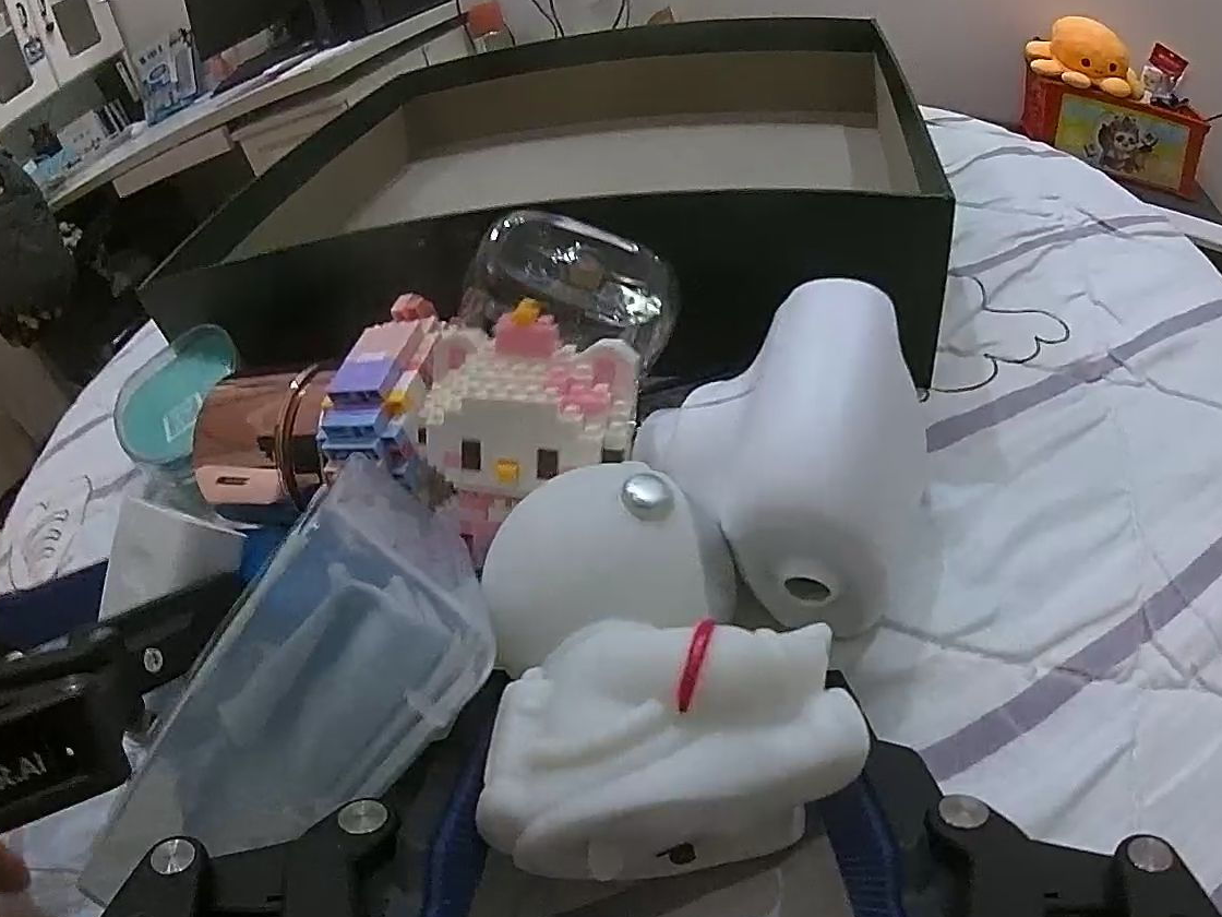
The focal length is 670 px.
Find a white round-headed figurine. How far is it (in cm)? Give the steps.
Pixel: (611, 542)
Endpoints: (482, 589), (716, 528)
Size in the image = sqrt((716 - 482)^2 + (589 - 528)^2) = 242 px
Real size ≈ 3.9 cm
Distance = focal length * real size / size in the image = 670 * 3.9 / 242 = 10.8 cm
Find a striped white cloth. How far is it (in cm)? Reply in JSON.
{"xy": [1133, 626], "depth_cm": 11.6}
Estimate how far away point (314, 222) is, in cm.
28.4
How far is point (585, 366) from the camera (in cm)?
12.7
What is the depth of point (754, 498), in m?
0.106
